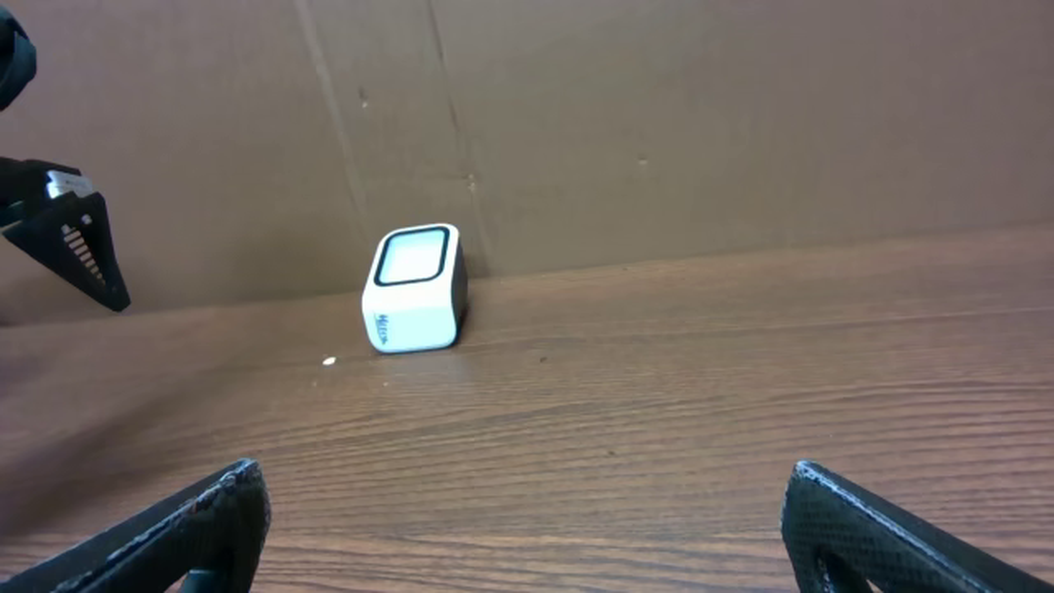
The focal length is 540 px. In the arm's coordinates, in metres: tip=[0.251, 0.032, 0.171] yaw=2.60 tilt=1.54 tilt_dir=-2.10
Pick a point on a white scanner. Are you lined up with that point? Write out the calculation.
White scanner: pixel (412, 289)
Going straight down, the gripper lands: below the image
Gap right in the image ~ -0.132 m
Gap up in the image ~ 0.386 m
Image right, in the arm's axes = (cos(yaw), sin(yaw)) = (cos(2.60), sin(2.60)) = (-0.857, 0.516)
Image up, in the arm's axes = (-sin(yaw), cos(yaw)) = (-0.516, -0.857)
Move = gap right * image right + gap up * image up = -0.132 * (-0.857, 0.516) + 0.386 * (-0.516, -0.857) = (-0.086, -0.399) m
Goal = tip + move = (0.251, 0.032) + (-0.086, -0.399) = (0.165, -0.367) m
Length of the move = sqrt((-0.086)**2 + (-0.399)**2) = 0.408 m
Lined up (within 0.02 m)? 0.408 >= 0.02, so no
